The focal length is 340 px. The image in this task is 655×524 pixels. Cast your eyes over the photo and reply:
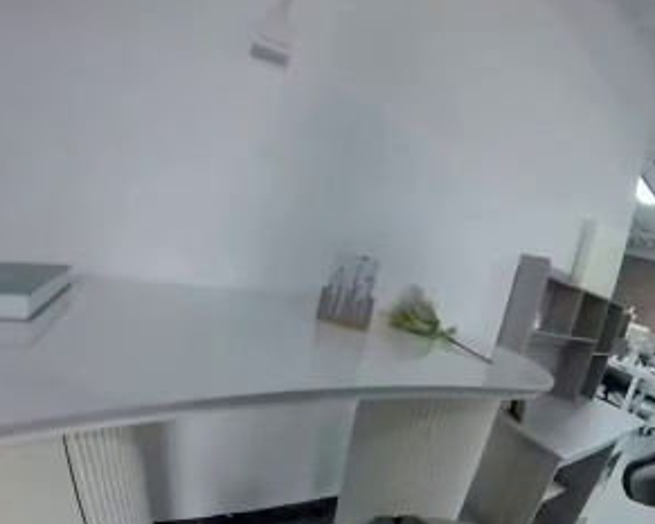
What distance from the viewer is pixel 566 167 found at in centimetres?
121.8

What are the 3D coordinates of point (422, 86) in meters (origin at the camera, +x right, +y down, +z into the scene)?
(0.247, -0.507, 0.934)

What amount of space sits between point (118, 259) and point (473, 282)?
3.364 feet

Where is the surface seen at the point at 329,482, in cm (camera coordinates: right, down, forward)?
(-1.6, 73.4, 98.8)

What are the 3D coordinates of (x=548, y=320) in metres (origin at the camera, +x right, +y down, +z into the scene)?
(0.949, 0.216, 1.265)

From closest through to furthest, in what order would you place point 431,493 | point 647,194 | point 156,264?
point 431,493 → point 156,264 → point 647,194

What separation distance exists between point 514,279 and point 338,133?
2.744 feet

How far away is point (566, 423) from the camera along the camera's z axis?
1.054 m

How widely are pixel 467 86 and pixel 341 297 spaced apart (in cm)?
80.6

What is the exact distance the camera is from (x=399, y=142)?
3.050 feet

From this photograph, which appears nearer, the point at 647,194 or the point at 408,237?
the point at 408,237

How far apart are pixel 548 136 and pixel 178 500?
1.771 m

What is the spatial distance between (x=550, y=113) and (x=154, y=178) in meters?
1.329

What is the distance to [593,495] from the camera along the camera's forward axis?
1121 millimetres

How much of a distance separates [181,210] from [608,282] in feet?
5.982

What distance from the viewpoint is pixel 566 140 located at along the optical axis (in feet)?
3.938

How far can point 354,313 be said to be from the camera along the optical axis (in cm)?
64.6

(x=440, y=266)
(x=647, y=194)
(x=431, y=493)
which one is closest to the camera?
(x=431, y=493)

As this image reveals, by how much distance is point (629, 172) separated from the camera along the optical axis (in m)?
1.459

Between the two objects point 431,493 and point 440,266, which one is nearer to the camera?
point 431,493

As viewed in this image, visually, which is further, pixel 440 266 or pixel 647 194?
pixel 647 194

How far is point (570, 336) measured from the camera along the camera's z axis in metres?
1.213

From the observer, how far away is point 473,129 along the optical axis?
1.016m
